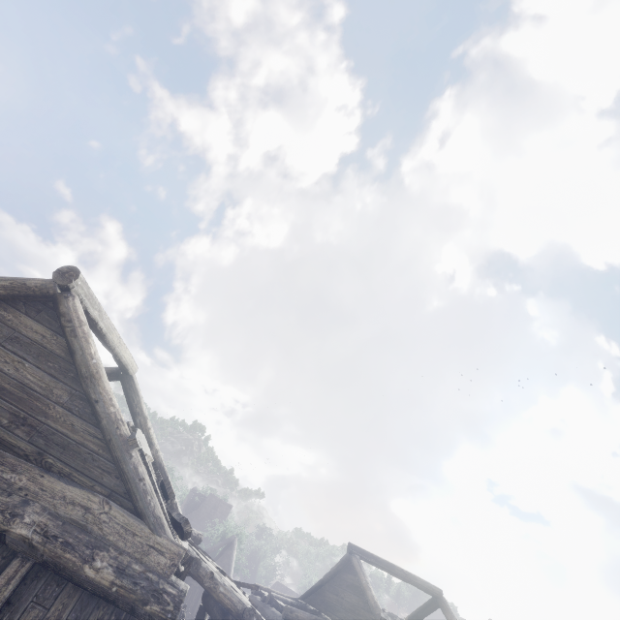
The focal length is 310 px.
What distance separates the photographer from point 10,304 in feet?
18.2

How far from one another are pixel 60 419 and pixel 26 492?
1.02m

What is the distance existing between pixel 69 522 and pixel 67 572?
0.57m

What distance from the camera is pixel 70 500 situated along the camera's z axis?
4488 mm

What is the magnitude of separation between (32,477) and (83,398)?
1204mm

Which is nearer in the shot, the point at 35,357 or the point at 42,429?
the point at 42,429

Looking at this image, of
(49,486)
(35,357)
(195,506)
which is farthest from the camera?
(195,506)

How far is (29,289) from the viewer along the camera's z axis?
5590 mm

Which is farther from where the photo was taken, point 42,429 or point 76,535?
point 42,429

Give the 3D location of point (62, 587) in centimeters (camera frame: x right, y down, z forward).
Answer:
(-321, 360, 402)

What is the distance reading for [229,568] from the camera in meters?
27.0

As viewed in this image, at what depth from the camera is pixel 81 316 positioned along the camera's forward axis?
5742mm

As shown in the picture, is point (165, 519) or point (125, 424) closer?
point (165, 519)

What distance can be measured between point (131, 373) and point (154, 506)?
19.5ft

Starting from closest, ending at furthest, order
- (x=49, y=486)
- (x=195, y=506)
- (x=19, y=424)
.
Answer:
1. (x=49, y=486)
2. (x=19, y=424)
3. (x=195, y=506)

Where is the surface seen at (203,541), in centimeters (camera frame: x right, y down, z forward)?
(-1525, 3321, 4456)

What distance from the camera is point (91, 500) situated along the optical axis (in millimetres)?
4590

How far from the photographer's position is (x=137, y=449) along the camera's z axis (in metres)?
5.12

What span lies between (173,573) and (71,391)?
129 inches

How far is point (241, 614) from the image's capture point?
8.14 meters

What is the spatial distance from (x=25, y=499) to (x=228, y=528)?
145 feet

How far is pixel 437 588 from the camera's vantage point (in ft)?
48.6

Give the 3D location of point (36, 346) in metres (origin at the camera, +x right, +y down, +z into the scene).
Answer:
(-4.75, 0.63, 5.38)
